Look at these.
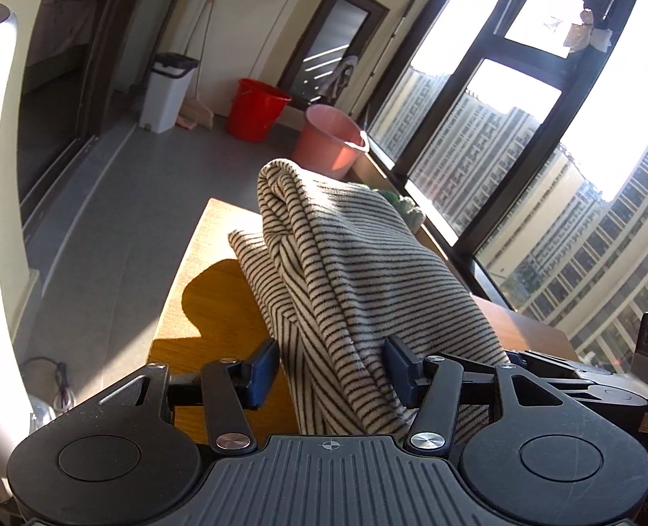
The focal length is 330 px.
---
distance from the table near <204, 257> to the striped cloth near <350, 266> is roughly 0.122 meters
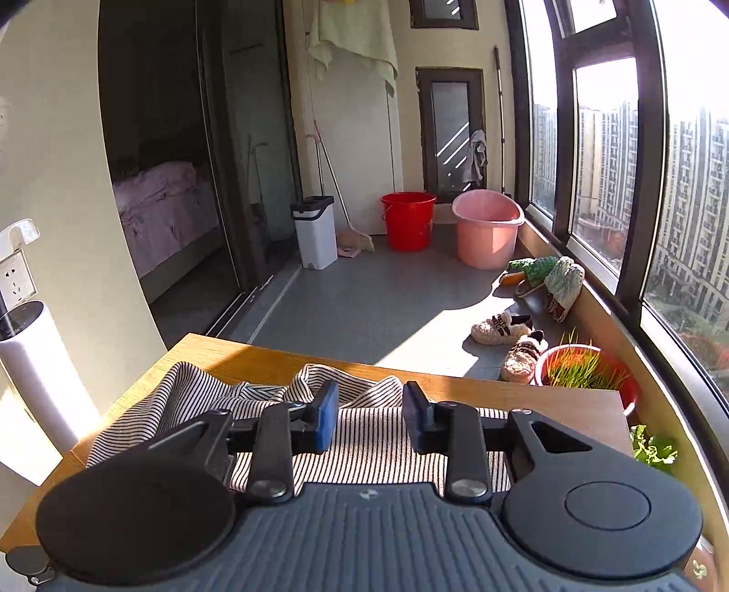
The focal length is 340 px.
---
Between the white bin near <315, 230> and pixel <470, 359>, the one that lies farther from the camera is the white bin near <315, 230>.
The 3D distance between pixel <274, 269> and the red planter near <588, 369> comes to 1.709 meters.
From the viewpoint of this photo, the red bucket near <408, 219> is 1.996 meters away.
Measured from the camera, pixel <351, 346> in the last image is 1.342 meters away.
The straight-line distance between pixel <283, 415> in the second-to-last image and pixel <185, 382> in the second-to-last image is 0.088 meters.
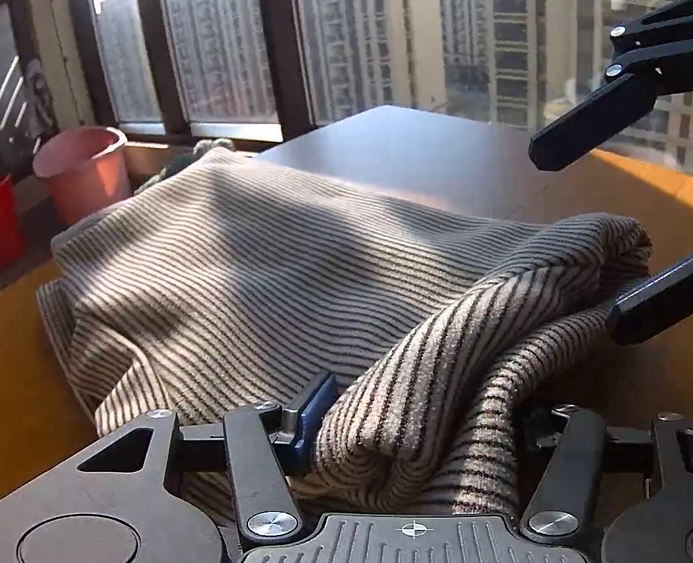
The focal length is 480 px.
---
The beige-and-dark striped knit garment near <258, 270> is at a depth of 0.212 meters.
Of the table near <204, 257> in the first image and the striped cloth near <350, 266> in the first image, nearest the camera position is the striped cloth.
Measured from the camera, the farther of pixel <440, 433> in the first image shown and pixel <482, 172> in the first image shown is pixel <482, 172> in the first image shown.
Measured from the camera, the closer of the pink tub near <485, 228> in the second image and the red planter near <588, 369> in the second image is the red planter.
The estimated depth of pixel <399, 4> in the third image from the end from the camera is 1.721 meters.
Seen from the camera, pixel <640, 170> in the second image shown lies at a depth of 0.753 meters.
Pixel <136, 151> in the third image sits 1.919 meters from the camera.
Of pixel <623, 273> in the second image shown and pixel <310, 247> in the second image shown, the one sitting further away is pixel <310, 247> in the second image shown.
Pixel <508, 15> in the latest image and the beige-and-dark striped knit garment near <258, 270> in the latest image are 1.003 meters apart.
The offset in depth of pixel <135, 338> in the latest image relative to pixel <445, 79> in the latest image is -0.916 meters.
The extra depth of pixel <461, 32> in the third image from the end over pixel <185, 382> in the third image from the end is 1.452 meters.
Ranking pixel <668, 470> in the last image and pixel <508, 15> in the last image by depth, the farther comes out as pixel <508, 15> in the last image.
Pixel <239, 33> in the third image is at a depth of 1.391 meters.
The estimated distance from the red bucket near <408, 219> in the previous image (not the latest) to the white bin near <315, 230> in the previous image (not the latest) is 0.566 meters.
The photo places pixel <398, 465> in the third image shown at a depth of 0.118 meters.
